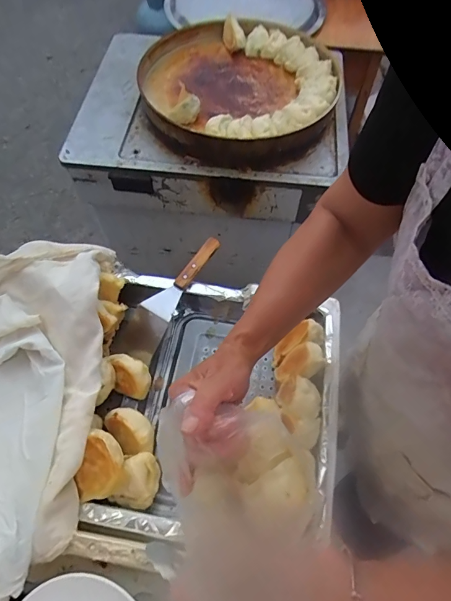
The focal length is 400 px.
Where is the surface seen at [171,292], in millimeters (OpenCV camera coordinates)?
(-98, -15, 715)

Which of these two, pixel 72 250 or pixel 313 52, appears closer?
pixel 72 250

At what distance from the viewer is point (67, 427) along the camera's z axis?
557 millimetres

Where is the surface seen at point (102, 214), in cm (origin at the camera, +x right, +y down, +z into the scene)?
(-36.1, -25.2, 116.6)

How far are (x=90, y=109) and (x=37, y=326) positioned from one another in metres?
0.681

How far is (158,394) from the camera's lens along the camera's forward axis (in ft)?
2.315

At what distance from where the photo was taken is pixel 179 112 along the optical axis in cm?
96.2

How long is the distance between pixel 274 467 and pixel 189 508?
0.350ft

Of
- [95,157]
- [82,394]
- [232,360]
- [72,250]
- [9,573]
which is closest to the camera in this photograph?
[232,360]

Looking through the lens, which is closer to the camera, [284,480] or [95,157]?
[284,480]

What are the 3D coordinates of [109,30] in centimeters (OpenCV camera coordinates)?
(-68.4, -158.8, 233.7)

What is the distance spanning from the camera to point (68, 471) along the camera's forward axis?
515mm

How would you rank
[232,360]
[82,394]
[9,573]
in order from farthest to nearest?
[82,394]
[9,573]
[232,360]

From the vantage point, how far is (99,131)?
3.354 ft

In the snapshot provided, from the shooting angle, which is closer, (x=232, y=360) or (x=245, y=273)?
(x=232, y=360)

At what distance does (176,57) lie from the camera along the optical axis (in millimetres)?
1093

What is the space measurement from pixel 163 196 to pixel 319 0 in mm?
751

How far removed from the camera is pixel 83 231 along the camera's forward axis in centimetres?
171.2

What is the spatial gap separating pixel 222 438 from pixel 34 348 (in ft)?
1.280

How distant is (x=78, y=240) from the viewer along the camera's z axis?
1695 mm

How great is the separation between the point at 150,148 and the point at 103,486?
0.780 meters

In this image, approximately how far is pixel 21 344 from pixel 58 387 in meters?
0.086

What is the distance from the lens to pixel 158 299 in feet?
2.318
